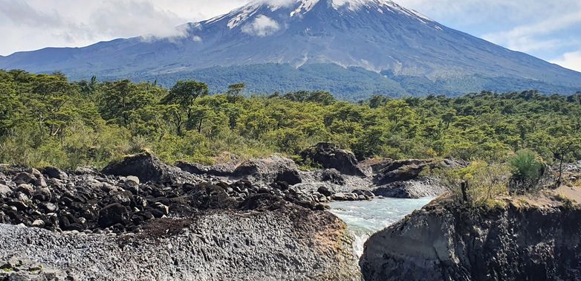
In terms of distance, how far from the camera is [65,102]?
3520 cm

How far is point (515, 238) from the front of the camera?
10.4m

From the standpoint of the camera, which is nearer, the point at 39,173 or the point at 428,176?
the point at 39,173

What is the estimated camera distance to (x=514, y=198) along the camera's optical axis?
35.7ft

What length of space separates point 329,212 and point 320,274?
145 inches

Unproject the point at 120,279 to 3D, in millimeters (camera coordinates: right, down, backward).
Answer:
(-3797, 3115, -10511)

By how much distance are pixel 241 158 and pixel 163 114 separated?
895 cm

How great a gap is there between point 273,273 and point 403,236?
13.3 feet

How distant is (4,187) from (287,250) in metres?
9.93

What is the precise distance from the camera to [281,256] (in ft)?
43.5

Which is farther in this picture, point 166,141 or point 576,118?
point 576,118

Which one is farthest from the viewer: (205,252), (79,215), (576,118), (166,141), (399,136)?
(576,118)

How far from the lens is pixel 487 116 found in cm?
5400

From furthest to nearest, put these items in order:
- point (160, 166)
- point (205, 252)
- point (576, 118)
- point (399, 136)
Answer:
1. point (576, 118)
2. point (399, 136)
3. point (160, 166)
4. point (205, 252)

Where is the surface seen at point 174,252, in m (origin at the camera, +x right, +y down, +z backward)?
(-2.92, 2.82, -11.92)

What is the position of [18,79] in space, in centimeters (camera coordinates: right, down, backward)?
(-2195, -494, -3756)

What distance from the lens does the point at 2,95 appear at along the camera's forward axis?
2964 centimetres

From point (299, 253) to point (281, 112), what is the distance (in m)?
30.5

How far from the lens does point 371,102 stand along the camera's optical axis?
66385 mm

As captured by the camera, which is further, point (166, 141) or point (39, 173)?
point (166, 141)

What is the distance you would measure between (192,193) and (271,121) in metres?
23.0

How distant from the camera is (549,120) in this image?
172 feet

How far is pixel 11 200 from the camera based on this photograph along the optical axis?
14.6 meters
